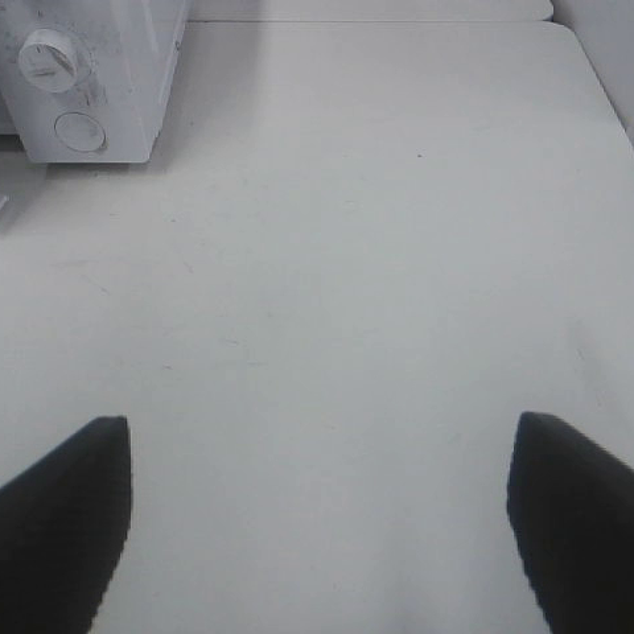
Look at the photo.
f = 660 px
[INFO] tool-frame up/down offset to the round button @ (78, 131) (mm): up 9
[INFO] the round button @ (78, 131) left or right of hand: left
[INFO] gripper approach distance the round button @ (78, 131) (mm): 401
